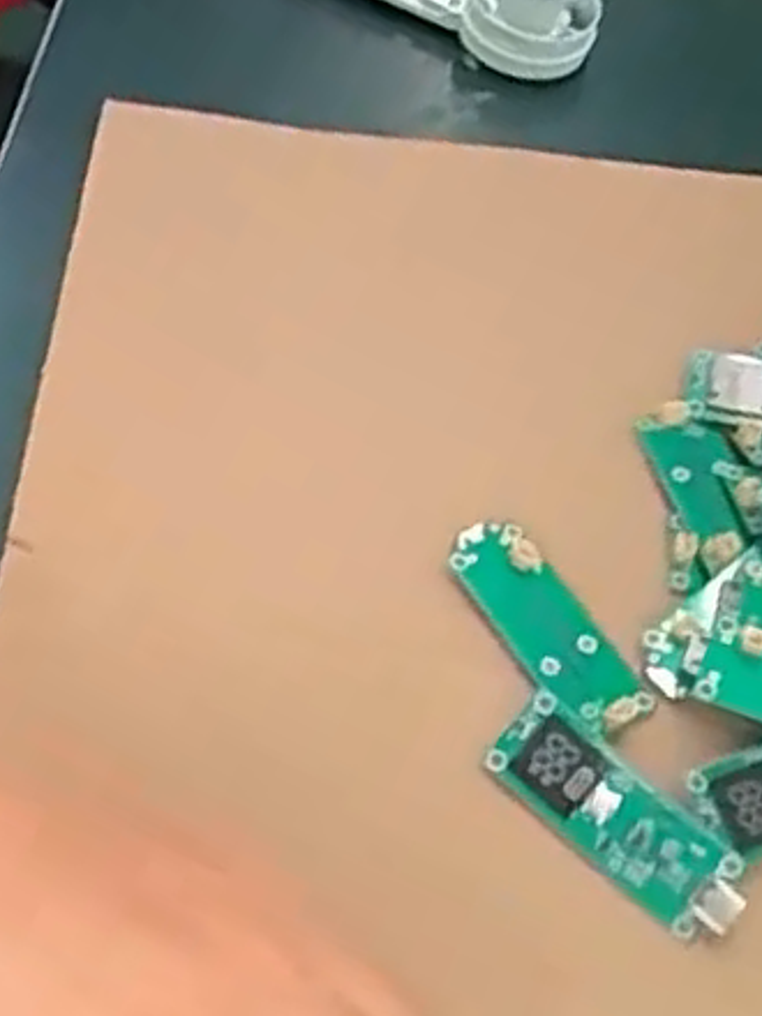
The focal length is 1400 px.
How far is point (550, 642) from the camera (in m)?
0.287
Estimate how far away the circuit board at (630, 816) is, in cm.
26.5
